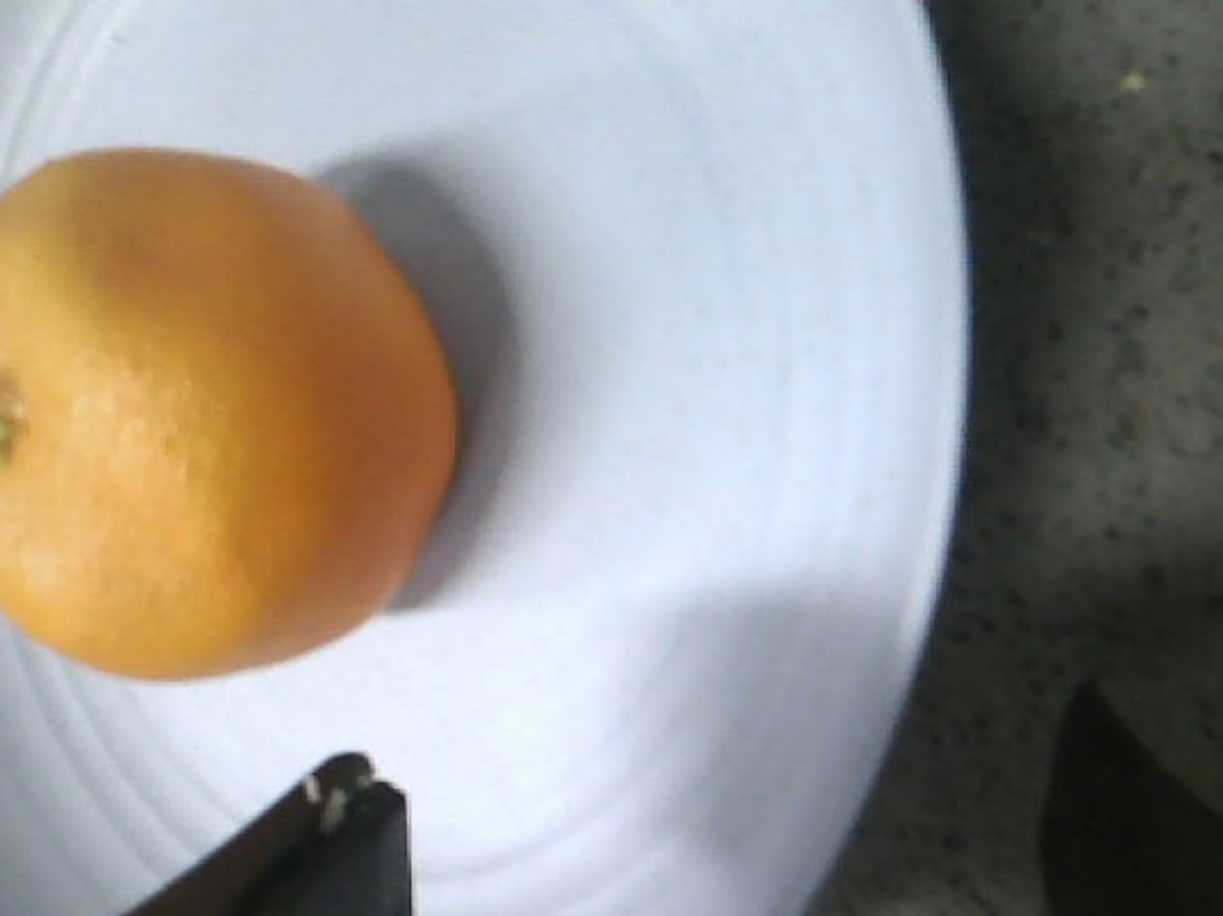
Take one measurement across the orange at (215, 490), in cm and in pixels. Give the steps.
Real size: about 6.9 cm
Edges: (215, 157), (215, 671)
Apparent size = 671 - 157 = 514 px
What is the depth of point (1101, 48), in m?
0.142
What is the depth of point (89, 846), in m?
0.209
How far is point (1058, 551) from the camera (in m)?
0.144
